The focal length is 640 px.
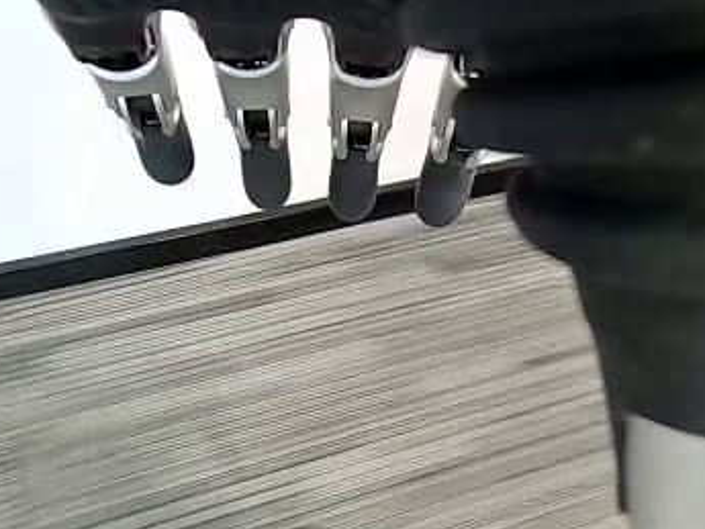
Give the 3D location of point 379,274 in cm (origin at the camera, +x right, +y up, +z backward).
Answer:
(2.5, -1.1, -61.3)

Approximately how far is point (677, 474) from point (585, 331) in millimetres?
599

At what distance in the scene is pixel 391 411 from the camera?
563 mm

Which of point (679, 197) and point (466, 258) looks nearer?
point (679, 197)

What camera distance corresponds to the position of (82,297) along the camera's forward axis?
0.546 m

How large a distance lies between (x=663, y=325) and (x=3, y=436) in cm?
54.5

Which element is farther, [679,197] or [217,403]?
[217,403]

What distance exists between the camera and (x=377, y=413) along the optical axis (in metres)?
0.559

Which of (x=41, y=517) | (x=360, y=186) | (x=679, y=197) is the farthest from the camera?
(x=41, y=517)

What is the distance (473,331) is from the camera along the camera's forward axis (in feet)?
1.995

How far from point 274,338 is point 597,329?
513 mm

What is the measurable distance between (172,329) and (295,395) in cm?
12.3

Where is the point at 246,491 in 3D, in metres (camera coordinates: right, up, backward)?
(-0.089, -0.191, -0.509)

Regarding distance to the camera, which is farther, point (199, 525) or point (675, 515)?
point (199, 525)

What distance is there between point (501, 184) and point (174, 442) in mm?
394

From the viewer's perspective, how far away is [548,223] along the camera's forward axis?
0.065 m

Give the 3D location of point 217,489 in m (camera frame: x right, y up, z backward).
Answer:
(-0.112, -0.188, -0.505)

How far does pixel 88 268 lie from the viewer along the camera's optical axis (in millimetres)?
492

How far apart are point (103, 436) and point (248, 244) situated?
20.9cm

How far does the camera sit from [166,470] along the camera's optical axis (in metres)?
0.502

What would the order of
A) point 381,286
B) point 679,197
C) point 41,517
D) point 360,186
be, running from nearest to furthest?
point 679,197, point 360,186, point 41,517, point 381,286

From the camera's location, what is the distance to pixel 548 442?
580mm

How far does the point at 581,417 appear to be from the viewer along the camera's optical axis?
59.5 cm
